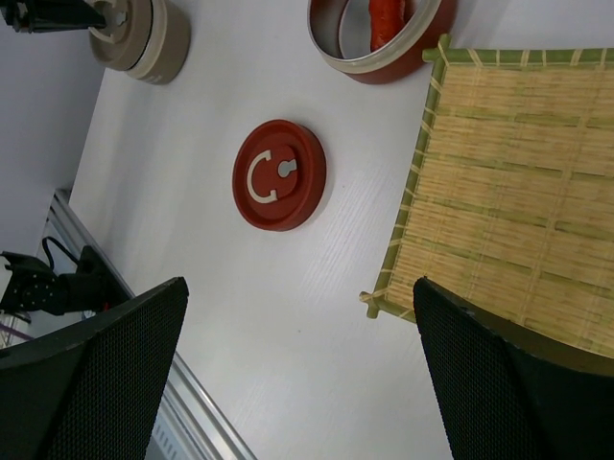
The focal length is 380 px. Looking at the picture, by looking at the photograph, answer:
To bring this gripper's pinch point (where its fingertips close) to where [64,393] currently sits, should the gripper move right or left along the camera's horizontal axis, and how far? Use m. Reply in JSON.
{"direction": "left", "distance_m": 0.045}

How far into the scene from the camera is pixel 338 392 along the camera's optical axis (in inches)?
13.80

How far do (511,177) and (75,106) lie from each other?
788 mm

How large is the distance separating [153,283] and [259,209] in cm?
24.5

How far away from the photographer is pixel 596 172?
236 mm

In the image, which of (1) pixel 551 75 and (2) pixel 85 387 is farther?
(1) pixel 551 75

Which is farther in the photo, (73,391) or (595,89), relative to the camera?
(595,89)

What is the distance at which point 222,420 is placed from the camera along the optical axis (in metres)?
0.446

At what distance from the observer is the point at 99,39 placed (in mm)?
500

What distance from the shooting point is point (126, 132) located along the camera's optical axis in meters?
0.621

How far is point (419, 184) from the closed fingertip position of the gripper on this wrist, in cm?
19.0

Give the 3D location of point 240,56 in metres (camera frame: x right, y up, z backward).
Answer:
(-0.081, 0.216, -0.455)

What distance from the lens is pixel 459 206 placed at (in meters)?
0.286

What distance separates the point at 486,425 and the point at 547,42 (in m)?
0.277

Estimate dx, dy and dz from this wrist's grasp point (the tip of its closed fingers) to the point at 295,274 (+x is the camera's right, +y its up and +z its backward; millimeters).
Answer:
(-8, -22, -239)

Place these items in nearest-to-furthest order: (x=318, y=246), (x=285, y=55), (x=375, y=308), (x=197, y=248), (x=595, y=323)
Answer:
(x=595, y=323), (x=375, y=308), (x=318, y=246), (x=285, y=55), (x=197, y=248)

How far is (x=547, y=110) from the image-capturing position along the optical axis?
252mm

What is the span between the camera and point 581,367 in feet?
0.228

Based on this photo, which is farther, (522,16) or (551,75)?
(522,16)

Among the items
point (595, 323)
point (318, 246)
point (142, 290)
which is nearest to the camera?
point (595, 323)

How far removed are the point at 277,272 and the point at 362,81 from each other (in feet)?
0.678

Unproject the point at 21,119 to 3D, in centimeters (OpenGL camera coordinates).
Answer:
(-52.4, 21.0, -68.3)

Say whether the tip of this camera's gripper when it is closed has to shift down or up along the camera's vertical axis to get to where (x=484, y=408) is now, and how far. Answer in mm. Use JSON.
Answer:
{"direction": "down", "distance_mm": 24}

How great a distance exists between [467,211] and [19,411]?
281 mm

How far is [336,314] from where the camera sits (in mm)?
356

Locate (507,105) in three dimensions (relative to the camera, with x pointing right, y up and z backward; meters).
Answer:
(0.144, 0.091, -0.266)

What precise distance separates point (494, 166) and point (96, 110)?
27.56 inches
